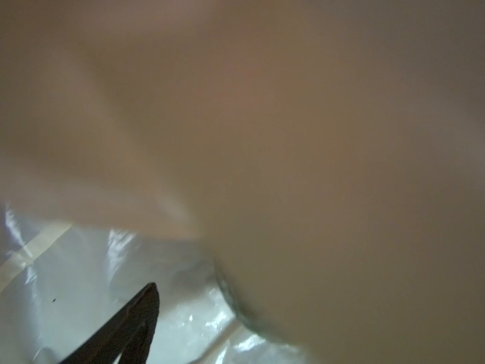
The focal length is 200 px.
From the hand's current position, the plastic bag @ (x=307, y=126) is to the right.
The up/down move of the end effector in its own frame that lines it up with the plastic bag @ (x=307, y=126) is 0.059 meters up.
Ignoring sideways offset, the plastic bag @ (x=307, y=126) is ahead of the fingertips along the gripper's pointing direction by 0.056 meters.
